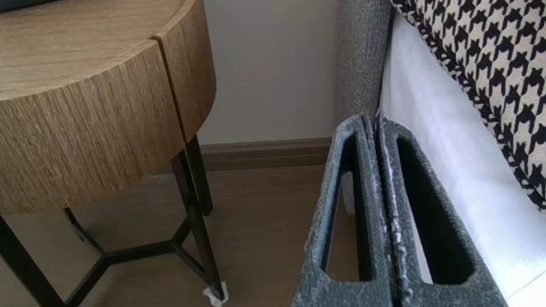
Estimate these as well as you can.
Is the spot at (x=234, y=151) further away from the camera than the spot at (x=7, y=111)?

yes

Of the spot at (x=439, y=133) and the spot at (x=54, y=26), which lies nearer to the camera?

the spot at (x=439, y=133)

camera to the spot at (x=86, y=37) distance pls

~541 mm

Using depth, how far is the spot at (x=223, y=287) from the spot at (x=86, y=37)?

~582 mm

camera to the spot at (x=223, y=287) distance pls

~962 mm

